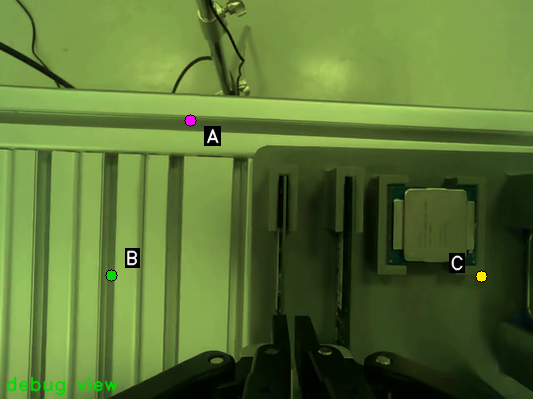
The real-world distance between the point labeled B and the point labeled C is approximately 232 mm.
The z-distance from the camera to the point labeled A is 204 mm.
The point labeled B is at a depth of 205 mm.
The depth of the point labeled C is 203 mm.
